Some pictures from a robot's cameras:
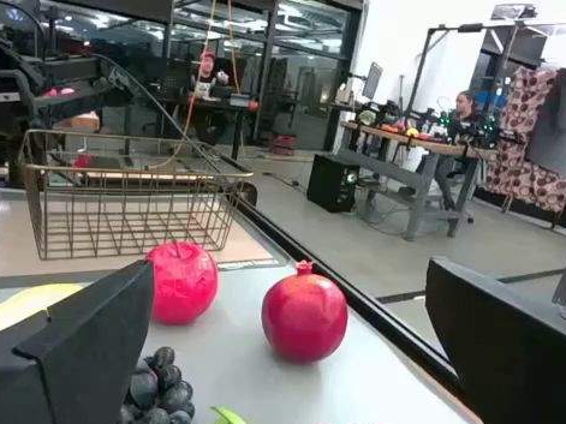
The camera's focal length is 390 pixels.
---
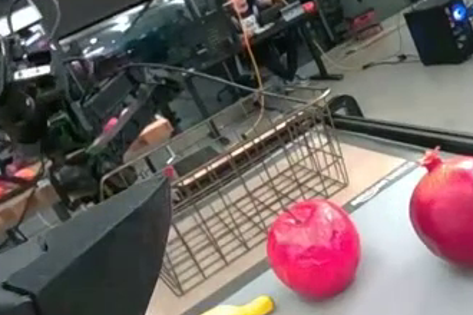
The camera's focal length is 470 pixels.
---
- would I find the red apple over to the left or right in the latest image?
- right
